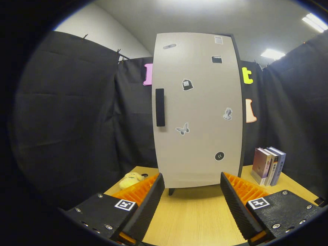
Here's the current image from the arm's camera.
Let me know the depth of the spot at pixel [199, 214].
roughly 14.2 in
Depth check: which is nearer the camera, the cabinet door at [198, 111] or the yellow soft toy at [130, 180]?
the cabinet door
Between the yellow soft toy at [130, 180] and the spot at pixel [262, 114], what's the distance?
roughly 59.9 in
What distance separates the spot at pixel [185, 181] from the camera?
roughly 15.7 in
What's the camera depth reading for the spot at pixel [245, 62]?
roughly 51.6 in
